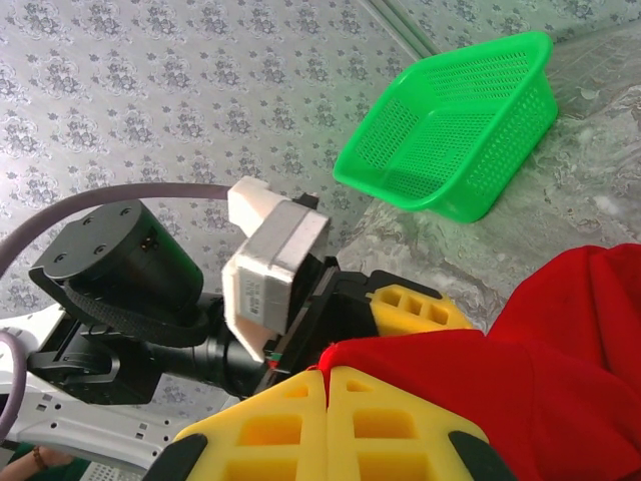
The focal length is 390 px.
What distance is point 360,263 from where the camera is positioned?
693 mm

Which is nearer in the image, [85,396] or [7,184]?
[85,396]

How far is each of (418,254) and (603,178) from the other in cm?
24.6

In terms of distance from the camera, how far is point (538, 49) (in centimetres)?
45.2

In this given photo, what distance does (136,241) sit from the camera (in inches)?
7.41

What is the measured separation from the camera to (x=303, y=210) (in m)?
0.158

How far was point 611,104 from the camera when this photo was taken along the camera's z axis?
443 millimetres

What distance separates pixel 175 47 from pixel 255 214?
63.8 centimetres

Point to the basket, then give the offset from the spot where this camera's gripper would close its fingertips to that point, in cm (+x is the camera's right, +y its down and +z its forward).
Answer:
(456, 130), offset (22.7, -22.3, 57.0)

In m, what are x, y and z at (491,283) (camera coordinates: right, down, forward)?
(0.193, 0.048, 0.444)

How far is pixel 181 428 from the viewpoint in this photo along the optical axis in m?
0.473

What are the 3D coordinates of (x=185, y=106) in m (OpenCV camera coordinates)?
(-0.241, -0.238, 0.690)

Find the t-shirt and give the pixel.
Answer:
(521, 391)

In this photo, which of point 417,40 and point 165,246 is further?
point 417,40

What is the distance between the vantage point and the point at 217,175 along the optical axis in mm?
732

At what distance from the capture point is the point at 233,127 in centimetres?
72.5

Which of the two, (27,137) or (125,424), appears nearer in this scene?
(125,424)

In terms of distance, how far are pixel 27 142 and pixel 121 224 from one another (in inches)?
23.16

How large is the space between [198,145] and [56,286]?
553mm
